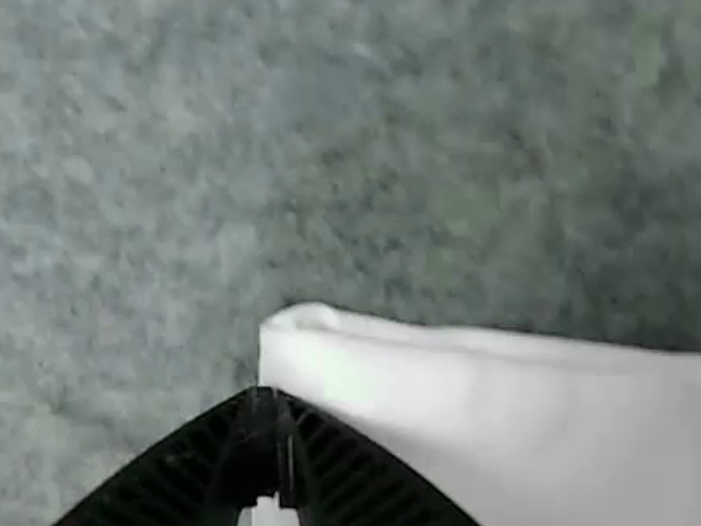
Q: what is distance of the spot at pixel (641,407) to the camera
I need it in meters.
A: roughly 0.133 meters
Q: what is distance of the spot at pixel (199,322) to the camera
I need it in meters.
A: roughly 0.127 meters
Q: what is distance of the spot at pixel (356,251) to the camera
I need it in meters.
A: roughly 0.125 meters
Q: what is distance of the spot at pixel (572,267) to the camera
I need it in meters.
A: roughly 0.129 meters
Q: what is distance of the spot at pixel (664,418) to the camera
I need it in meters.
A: roughly 0.134 meters
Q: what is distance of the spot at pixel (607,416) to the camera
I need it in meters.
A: roughly 0.133 meters
